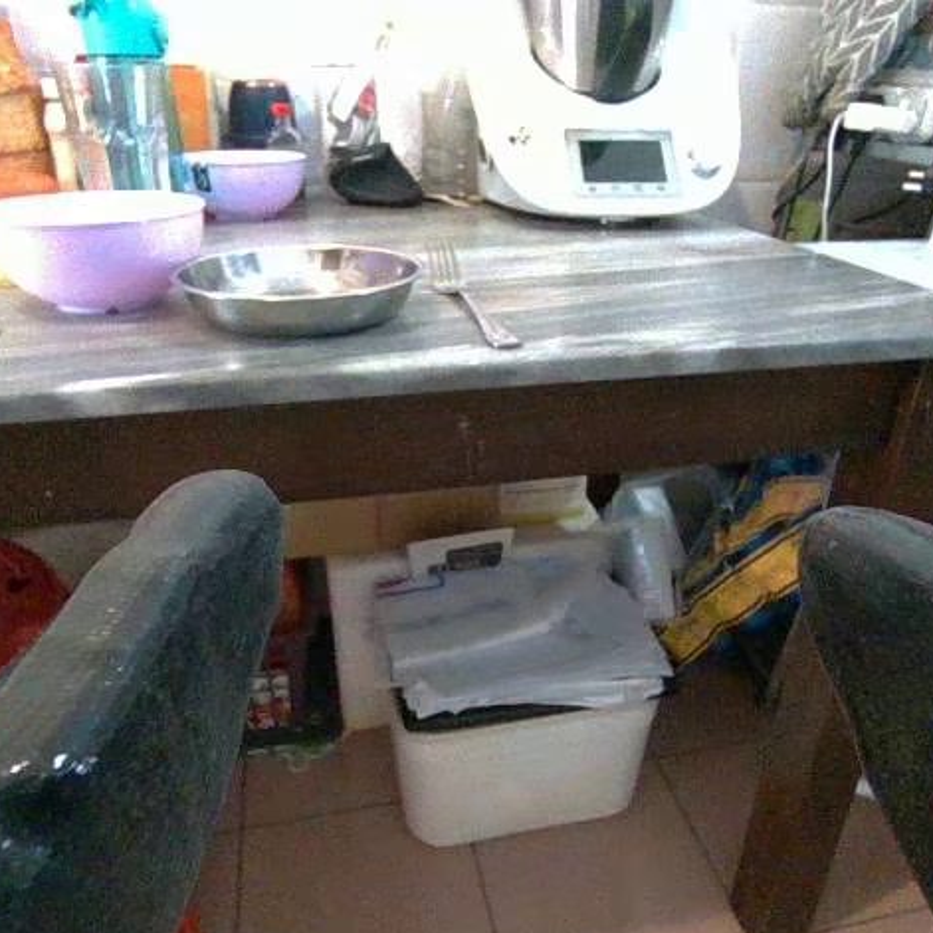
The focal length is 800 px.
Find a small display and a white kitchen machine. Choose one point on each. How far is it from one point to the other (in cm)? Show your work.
Small display: pixel (624, 161), depth ≈ 78.7 cm
White kitchen machine: pixel (601, 121), depth ≈ 79.6 cm
Difference across the image ≈ 4.9 cm
Depth difference = 79.6 - 78.7 = 0.9 cm
Distance = √(difference across the image² + depth difference²) = √(4.9² + 0.9²) = 5.0 cm
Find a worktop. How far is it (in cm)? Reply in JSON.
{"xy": [684, 296], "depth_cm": 56.1}
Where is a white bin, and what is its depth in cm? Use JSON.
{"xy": [521, 775], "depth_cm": 89.7}
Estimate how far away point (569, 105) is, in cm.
79.5
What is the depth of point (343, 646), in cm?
96.9
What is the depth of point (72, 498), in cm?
41.7
